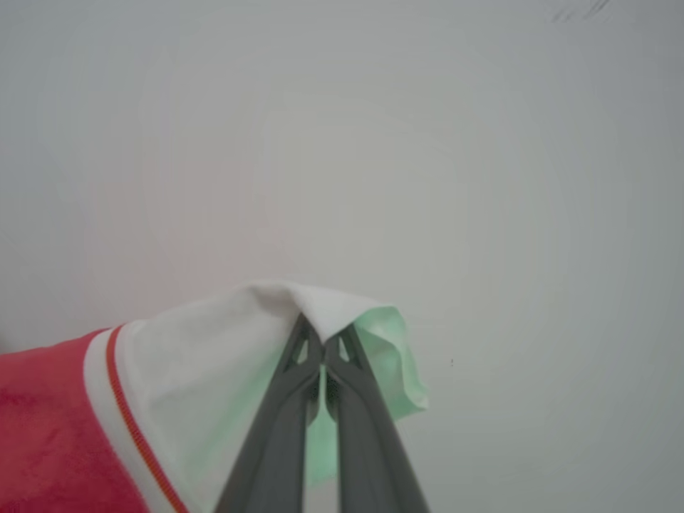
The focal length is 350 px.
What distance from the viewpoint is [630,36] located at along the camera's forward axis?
22.7cm

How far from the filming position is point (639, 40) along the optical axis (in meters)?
0.226

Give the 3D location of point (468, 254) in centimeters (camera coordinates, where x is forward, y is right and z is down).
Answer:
(24.8, 8.6, -0.1)

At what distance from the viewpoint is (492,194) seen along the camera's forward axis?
0.248 metres

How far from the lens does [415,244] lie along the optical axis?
252 millimetres

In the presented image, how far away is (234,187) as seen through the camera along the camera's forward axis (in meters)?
0.270

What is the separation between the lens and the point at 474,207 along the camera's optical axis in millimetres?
248

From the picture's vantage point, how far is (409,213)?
0.253m

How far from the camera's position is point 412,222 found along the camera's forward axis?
252 millimetres

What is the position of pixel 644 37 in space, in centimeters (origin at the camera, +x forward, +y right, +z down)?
(22.5, 19.0, -13.8)
